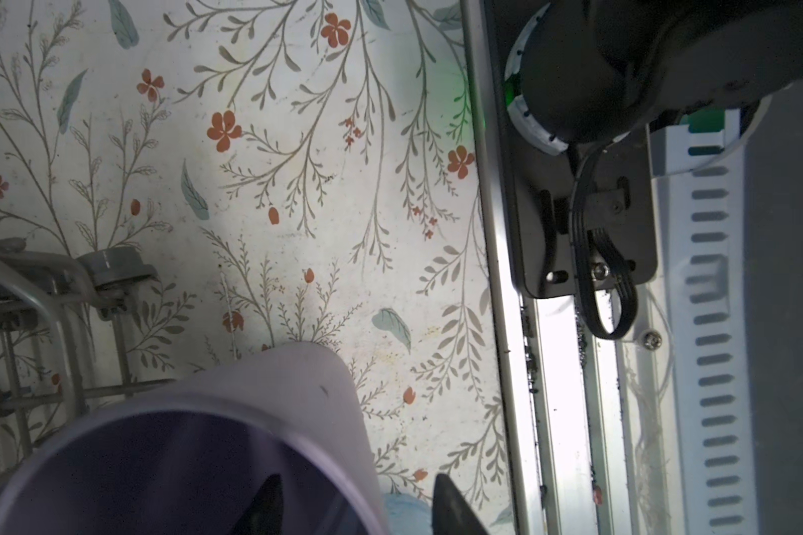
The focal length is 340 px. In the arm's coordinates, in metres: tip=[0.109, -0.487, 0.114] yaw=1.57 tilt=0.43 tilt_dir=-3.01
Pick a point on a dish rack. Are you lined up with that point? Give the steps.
Dish rack: pixel (106, 274)
Going straight down, the gripper lands at: (362, 390)
Gap right in the image ≈ -0.120 m
Gap up in the image ≈ 0.061 m
Image right, in the arm's axes = (cos(yaw), sin(yaw)) = (cos(1.57), sin(1.57)) = (0.001, 1.000)
Image up, in the arm's axes = (-sin(yaw), cos(yaw)) = (-1.000, 0.001)
Move = gap right × image right + gap up × image up = -0.120 × (0.001, 1.000) + 0.061 × (-1.000, 0.001) = (-0.061, -0.120) m
Target = tip + move = (0.109, -0.487) + (-0.061, -0.120) = (0.048, -0.607) m
Distance to move = √((-0.061)² + (-0.120)²) = 0.135 m
Lined up (within 0.02 m)? 0.135 ≥ 0.02, so no
